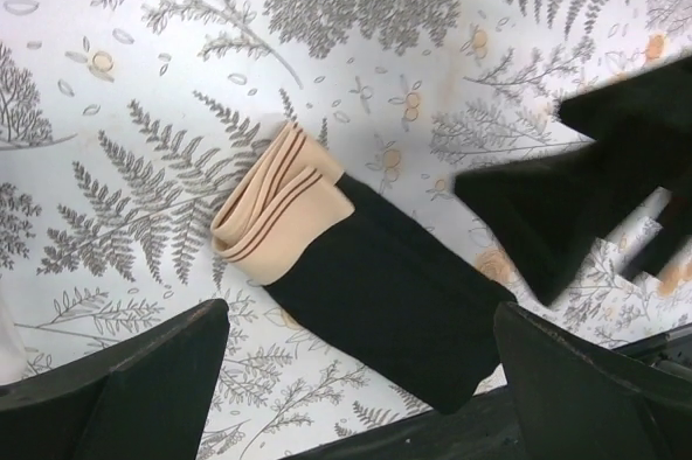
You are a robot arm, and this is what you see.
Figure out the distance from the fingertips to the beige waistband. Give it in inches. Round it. ~4 inches
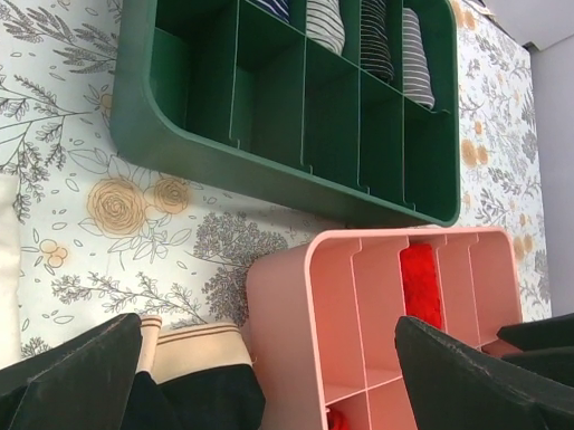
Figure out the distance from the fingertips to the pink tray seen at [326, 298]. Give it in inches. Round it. ~8 inches
